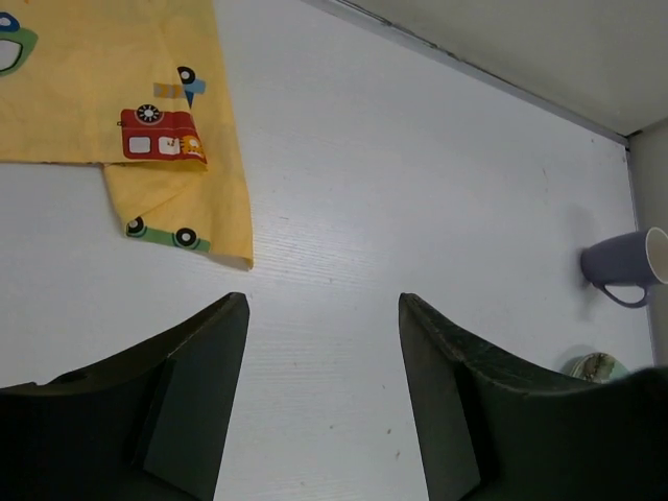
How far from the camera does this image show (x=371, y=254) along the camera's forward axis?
46.4 centimetres

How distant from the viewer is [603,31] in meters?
0.560

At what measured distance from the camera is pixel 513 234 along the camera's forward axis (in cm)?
58.8

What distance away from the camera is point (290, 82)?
455 mm

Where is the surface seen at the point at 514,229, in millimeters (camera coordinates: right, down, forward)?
(257, -40, 591)

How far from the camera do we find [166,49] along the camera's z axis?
39.4 centimetres

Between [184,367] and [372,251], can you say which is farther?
[372,251]

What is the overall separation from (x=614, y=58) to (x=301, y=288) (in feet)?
1.952

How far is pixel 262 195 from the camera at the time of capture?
41.4cm

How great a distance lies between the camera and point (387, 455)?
1.415 feet

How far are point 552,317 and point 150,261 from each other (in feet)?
1.792

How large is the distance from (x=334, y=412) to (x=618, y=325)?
1.800 feet

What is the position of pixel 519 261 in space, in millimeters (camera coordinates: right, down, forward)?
(262, 7, 584)

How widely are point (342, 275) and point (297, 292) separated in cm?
5.6

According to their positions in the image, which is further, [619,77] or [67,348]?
[619,77]

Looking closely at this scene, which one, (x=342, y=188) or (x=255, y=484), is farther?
(x=342, y=188)

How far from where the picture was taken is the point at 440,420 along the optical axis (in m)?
0.090

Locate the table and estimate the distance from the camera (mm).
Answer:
(418,209), 510 mm
